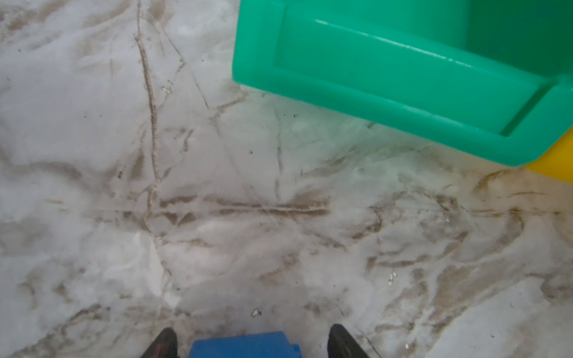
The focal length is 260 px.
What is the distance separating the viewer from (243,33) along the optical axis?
0.092m

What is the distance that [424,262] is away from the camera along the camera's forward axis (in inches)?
5.07

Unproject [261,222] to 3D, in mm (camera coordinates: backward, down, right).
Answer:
(-117, 19, -12)

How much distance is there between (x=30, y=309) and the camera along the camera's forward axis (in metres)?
0.089

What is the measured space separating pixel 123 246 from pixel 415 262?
0.134 m

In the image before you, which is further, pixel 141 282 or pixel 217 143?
pixel 217 143

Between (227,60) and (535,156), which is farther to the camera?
(227,60)

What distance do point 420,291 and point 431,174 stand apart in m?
0.054

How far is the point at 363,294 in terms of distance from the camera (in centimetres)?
11.9

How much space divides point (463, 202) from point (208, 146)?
0.423 ft

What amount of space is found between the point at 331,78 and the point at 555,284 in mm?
146

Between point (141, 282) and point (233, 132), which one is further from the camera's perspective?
point (233, 132)

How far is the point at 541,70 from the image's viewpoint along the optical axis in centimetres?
10.8

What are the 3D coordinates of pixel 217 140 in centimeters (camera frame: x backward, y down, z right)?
(-12.1, -1.7, -3.4)

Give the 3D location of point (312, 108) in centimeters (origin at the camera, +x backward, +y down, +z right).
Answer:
(-13.5, -3.3, 1.2)

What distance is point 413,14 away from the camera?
15.9 centimetres

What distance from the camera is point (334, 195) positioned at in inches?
5.00

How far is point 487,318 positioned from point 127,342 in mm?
162

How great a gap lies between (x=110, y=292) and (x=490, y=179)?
0.620ft

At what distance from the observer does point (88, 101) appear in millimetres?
112

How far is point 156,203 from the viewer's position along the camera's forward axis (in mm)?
109
